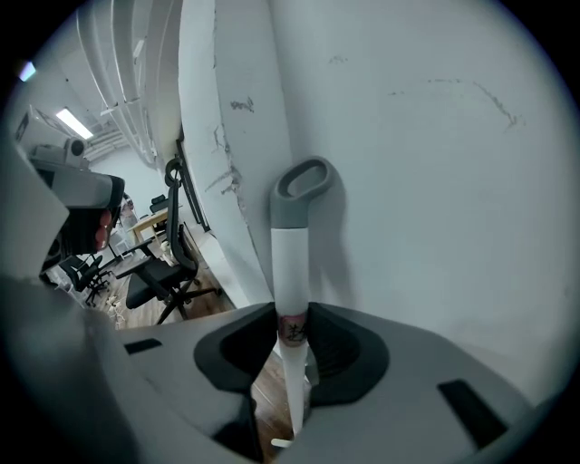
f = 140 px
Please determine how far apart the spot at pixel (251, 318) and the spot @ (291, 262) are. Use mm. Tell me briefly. Roughly 44 mm in a straight line.
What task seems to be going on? Gripping a long-handled item by a wall
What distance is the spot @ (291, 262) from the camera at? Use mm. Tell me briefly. I'd say 85 mm.
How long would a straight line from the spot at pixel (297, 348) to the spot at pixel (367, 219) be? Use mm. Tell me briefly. About 116 mm, straight-line.
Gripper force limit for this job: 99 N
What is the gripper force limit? The gripper force limit is 99 N.
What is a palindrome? A palindrome is a word or phrase that reads the same forwards and backwards.
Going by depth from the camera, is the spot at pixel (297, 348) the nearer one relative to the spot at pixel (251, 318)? No
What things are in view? A gripper, a white and grey handle with a loop, a scuffed wall, office chairs, ceiling lights and a wood-look floor are in view.
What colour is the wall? White or pale grey
